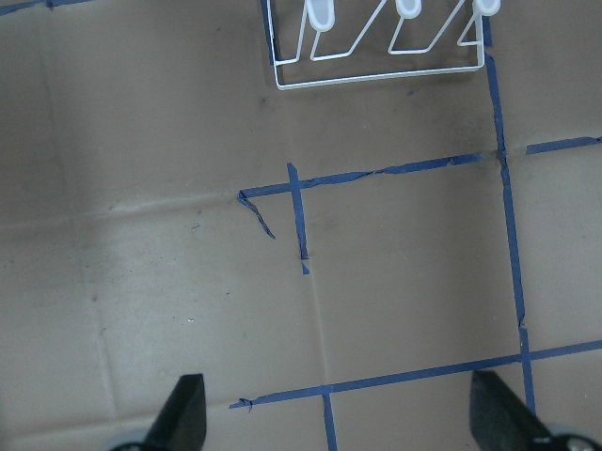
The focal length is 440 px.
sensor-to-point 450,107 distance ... 0.490 m
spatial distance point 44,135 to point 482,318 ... 0.536 m
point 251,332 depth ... 0.504 m
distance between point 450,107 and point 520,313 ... 0.251 m
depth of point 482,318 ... 0.508 m
